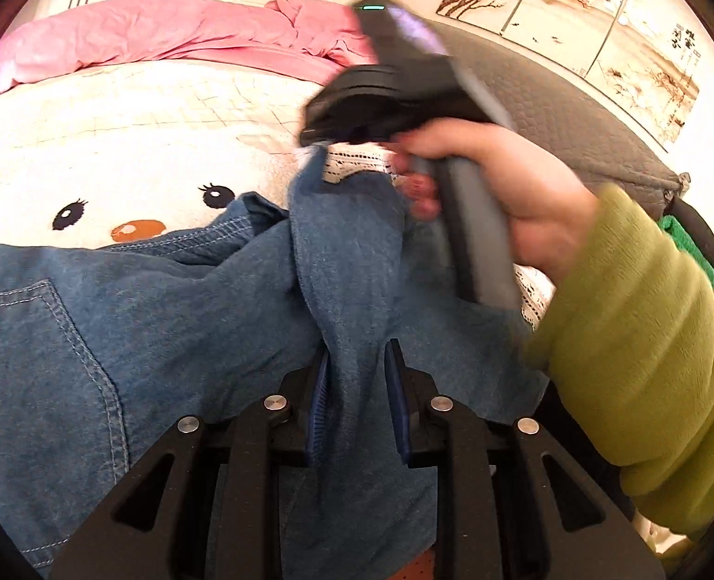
Q: Estimate how far from the lens the spot at pixel (320, 70) is. Answer in centimeters.
A: The camera is separated from the spot at pixel (320, 70) by 61.4 centimetres.
Q: Could you estimate how far the grey padded headboard at (565, 105) is from the camera? Answer in centimeters.
A: The distance from the camera to the grey padded headboard at (565, 105) is 86.3 centimetres.
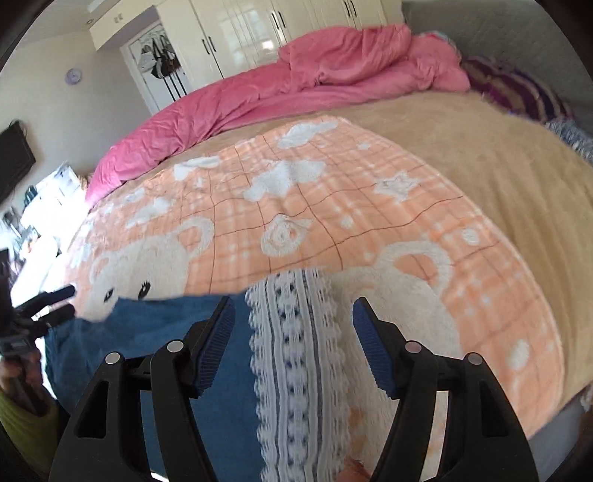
Q: Estimate how far from the lens the blue denim at (146, 326) is. Answer in centimeters.
A: The camera is separated from the blue denim at (146, 326) by 21.0 centimetres.
Q: Could you estimate how far the spot at pixel (107, 221) is from the camera? Answer in centimeters.
A: The distance from the camera to the spot at pixel (107, 221) is 55.2 centimetres.
